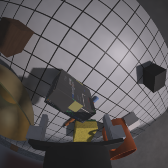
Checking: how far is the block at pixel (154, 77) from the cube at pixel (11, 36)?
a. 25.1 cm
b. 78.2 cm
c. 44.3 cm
a. 25.1 cm
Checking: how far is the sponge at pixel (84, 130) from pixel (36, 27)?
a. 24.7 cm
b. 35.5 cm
a. 24.7 cm
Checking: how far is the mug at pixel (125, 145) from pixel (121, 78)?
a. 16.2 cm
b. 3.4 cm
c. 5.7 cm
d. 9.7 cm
a. 16.2 cm
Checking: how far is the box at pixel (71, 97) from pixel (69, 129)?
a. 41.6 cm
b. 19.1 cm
b. 19.1 cm
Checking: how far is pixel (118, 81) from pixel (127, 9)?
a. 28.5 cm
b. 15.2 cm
b. 15.2 cm
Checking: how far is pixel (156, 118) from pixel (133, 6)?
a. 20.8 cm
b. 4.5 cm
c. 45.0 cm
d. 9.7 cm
c. 45.0 cm
